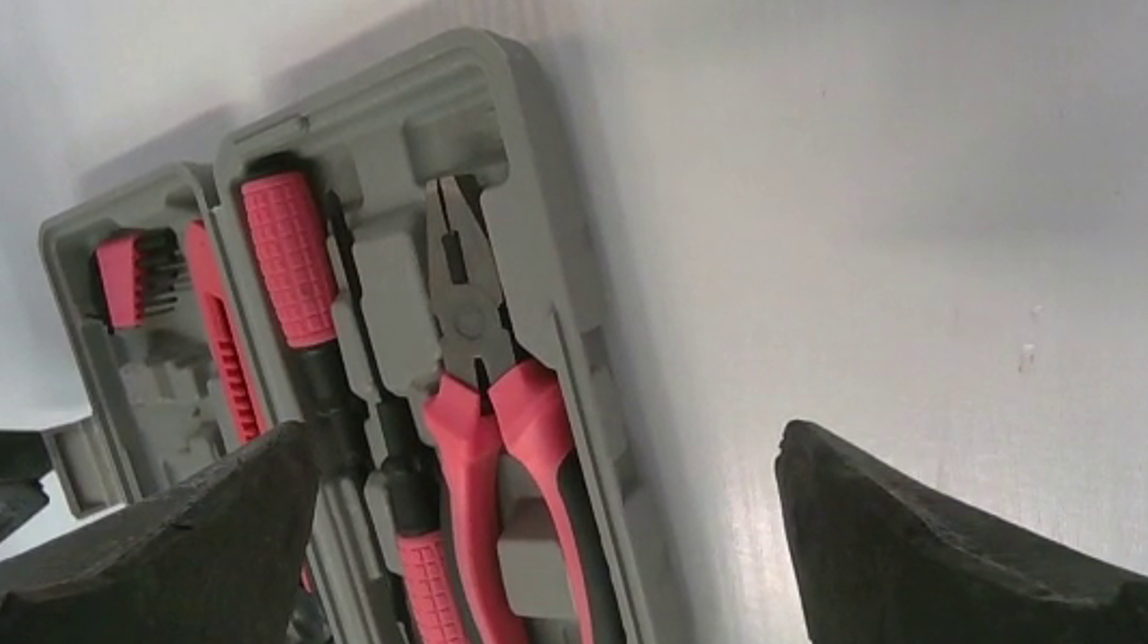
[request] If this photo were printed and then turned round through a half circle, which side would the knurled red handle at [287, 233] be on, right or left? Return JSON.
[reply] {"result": "right"}
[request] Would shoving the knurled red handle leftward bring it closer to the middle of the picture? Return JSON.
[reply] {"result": "no"}
